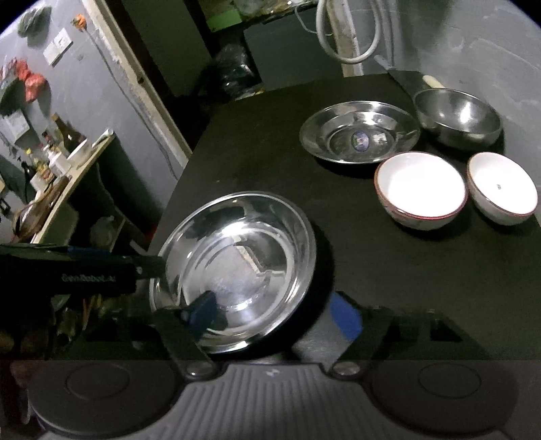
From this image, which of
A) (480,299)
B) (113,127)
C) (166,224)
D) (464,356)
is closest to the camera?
(464,356)

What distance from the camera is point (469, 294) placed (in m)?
0.158

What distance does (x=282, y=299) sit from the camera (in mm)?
193

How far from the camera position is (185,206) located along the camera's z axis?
33.8 centimetres

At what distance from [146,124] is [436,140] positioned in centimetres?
97.9

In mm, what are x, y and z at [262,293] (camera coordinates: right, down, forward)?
(-9, 50, 207)

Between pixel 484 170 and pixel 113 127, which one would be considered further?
pixel 113 127

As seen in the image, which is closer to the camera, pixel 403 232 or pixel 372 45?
pixel 403 232

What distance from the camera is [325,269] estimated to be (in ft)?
0.715

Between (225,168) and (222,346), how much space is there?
272 mm

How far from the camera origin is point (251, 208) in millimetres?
259

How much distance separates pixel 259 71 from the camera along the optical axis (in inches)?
39.33

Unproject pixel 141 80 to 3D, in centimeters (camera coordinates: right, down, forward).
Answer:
(-49.4, -57.7, 71.2)

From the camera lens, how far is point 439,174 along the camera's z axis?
197 mm

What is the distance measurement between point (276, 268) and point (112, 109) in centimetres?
101.0

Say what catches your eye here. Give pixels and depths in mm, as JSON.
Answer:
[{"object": "steel bowl", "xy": [456, 115], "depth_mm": 244}, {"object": "large shiny steel plate", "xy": [237, 264], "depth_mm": 236}, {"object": "smaller steel plate", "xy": [358, 132], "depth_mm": 318}, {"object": "cluttered side shelf", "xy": [68, 159], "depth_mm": 741}, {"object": "black table", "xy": [271, 135], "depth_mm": 381}]

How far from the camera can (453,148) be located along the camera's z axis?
8.98 inches

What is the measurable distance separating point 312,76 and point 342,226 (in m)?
1.058
